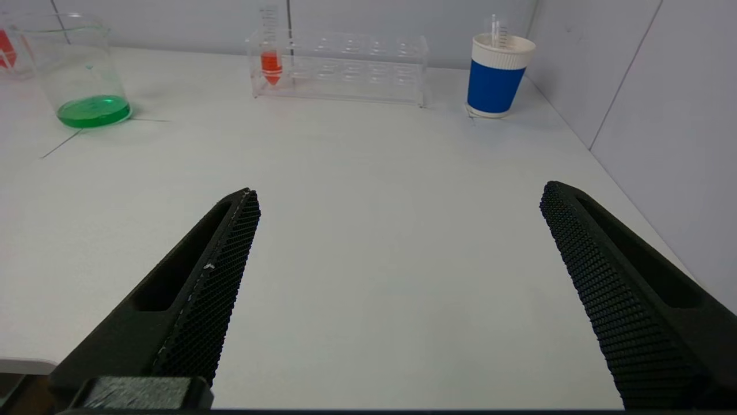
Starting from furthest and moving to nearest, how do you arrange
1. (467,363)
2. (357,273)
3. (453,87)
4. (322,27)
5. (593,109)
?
(322,27)
(453,87)
(593,109)
(357,273)
(467,363)

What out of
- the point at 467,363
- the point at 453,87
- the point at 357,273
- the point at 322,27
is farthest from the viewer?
the point at 322,27

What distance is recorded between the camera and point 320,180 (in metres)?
0.371

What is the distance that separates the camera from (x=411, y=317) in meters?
0.253

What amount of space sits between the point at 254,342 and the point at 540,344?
0.183 m

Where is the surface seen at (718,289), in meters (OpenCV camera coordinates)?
(0.261, 0.058, 0.279)

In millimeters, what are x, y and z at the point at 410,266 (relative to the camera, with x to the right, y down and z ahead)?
(30, 41, 289)

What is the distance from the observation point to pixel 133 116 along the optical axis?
1.499 feet

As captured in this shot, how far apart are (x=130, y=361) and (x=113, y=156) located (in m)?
0.401

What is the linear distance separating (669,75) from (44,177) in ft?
1.921

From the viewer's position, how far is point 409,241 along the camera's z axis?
1.021ft

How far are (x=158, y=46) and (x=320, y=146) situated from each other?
46.1 cm

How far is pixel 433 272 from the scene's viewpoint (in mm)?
286

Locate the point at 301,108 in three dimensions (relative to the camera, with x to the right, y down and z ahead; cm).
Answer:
(-9.3, -13.9, 49.8)

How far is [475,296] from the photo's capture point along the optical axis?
270 mm

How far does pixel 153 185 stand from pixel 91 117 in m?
0.155

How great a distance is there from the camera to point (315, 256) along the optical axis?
11.48 inches

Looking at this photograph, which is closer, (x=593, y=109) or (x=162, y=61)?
(x=593, y=109)

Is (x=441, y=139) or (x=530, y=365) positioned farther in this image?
(x=441, y=139)

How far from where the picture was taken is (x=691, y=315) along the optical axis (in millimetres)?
73

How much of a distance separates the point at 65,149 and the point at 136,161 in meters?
0.083

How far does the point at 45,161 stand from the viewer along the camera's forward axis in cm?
37.2

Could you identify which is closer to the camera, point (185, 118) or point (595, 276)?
point (595, 276)
